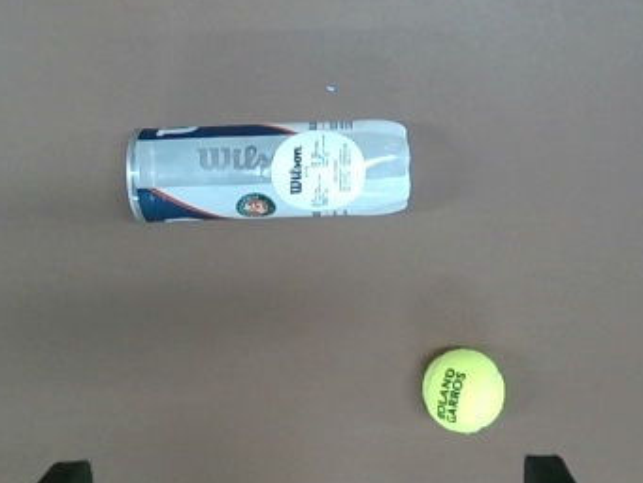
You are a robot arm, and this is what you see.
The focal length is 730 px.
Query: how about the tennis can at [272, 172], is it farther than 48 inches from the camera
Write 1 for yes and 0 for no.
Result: 0
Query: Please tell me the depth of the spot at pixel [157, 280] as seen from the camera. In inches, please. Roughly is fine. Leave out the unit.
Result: 25
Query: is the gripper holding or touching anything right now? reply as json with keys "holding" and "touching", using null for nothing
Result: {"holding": null, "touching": null}
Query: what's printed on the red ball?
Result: the ball is actually yellow-green; it's printed with roland garros
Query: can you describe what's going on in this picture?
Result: a clear wilson tube with dark blue and orange-red markings lies on its side on a plain brownish-grey surface, with a tennis ball below it to the right. there's also a tiny pale speck above the tube, and two dark gripper tips poke in at the bottom edge.
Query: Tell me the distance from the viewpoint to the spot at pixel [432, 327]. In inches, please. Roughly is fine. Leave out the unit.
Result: 25
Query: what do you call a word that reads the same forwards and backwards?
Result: it's called a palindrome, like "level".
